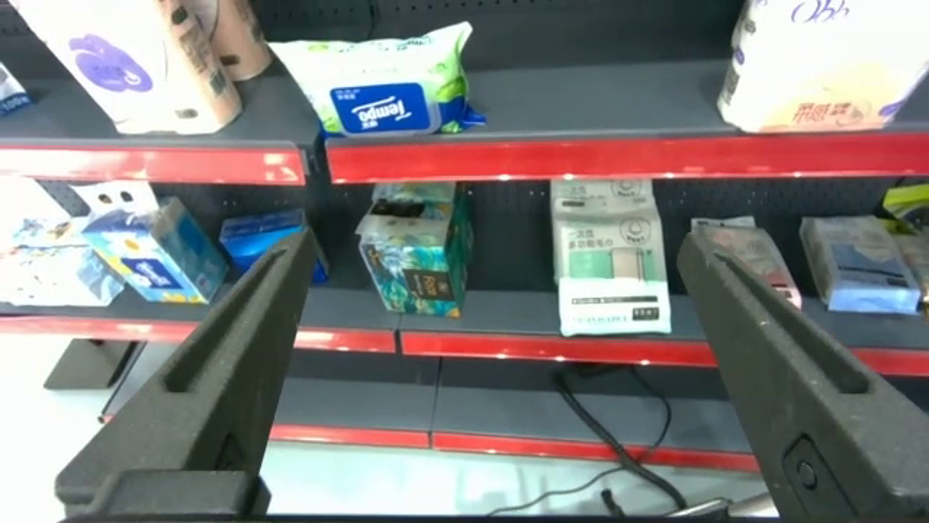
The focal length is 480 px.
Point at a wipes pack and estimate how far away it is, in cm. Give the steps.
Pixel: (385, 86)
Endpoints: (304, 93), (463, 76)
Apparent size = √((463 − 304)² + (93 − 76)²) = 160 px
Physical size ≈ 15.7 cm
Depth = focal length × physical size / apparent size = 480 × 15.7 / 160 = 47.1 cm
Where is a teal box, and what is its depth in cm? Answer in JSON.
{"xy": [153, 244], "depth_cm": 74.2}
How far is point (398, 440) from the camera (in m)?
1.06
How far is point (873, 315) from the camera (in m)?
0.77
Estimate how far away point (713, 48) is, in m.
0.57
